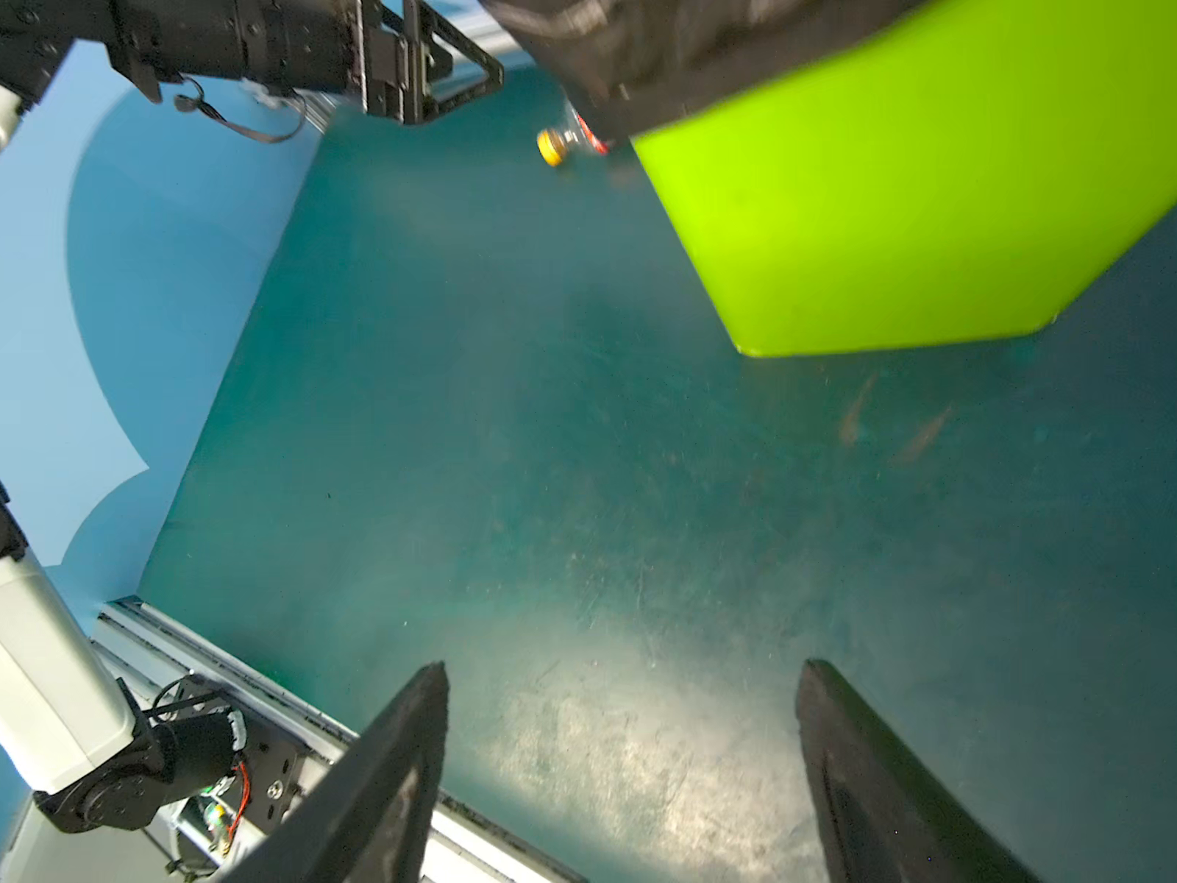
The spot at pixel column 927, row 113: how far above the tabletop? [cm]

22.0 centimeters.

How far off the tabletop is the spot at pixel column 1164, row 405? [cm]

0.0 centimeters.

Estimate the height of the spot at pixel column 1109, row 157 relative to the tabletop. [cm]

17.4 centimeters.

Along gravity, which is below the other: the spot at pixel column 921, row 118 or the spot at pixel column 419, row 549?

The spot at pixel column 419, row 549.

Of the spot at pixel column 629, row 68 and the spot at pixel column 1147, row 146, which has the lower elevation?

The spot at pixel column 1147, row 146.

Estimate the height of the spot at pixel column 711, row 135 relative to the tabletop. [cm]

23.2 centimeters.

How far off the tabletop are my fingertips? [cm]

29.8 centimeters.

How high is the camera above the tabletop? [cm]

39.5 centimeters.

